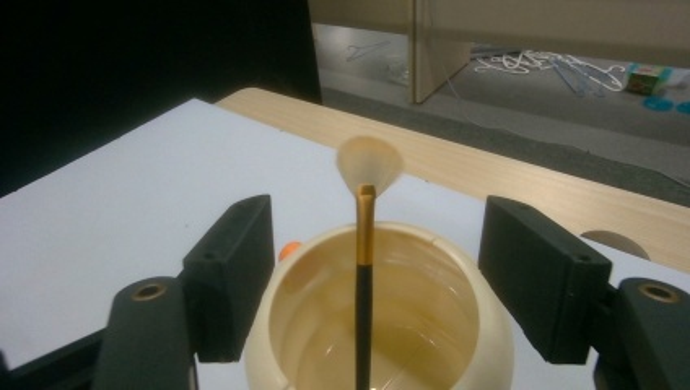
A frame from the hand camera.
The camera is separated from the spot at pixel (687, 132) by 142 cm.
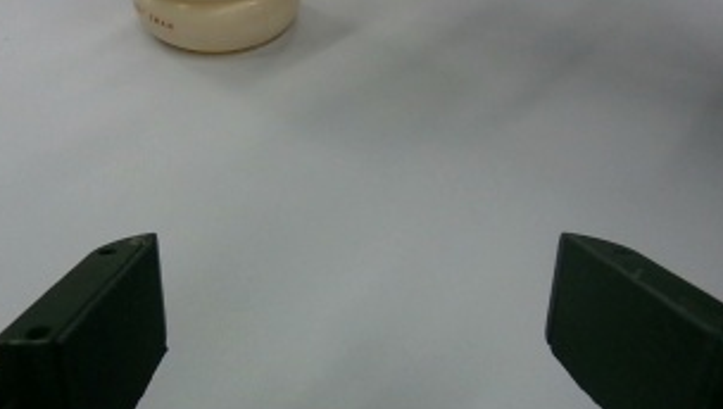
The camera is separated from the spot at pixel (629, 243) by 24 cm.
